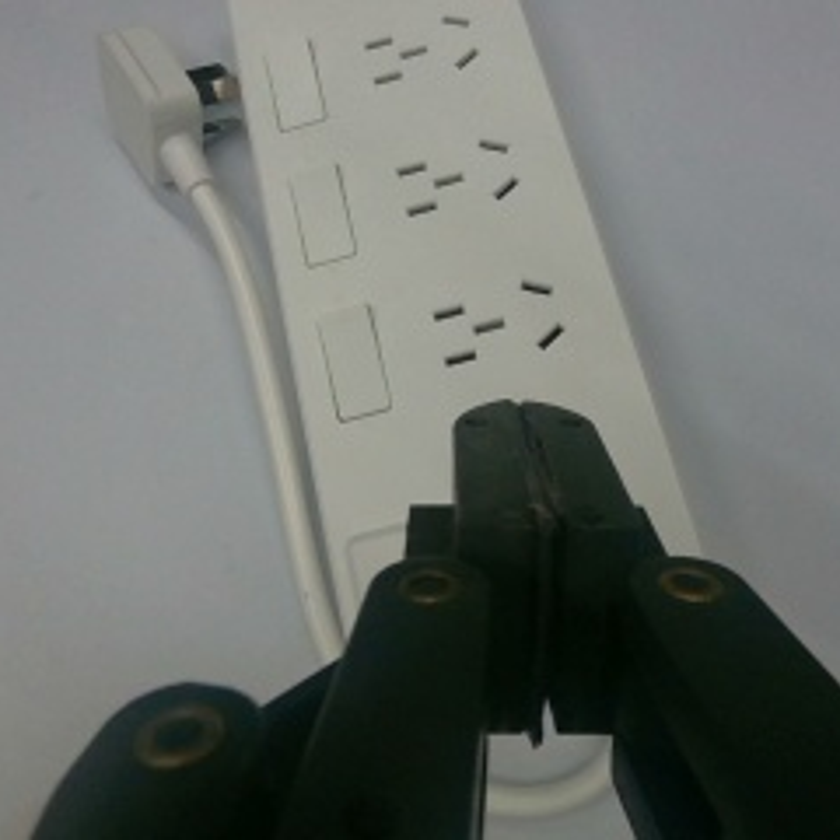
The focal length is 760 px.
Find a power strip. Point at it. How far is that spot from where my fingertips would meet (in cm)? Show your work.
Where the fingertips would meet: pixel (509, 477), depth: about 11.2 cm
Power strip: pixel (446, 246), depth: about 19.8 cm
Ahead = object depth - fingertip depth = 19.8 - 11.2 = 8.6 cm
Right of the fingertips: about -1.0 cm
Down from the fingertips: about -5.4 cm
Total distance = sqrt(ahead^2 + right^2 + down^2) = sqrt(8.6^2 + (-1.0)^2 + (-5.4)^2) = 10.2 cm
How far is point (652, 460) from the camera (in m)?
0.177
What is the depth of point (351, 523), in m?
0.181
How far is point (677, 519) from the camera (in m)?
0.173
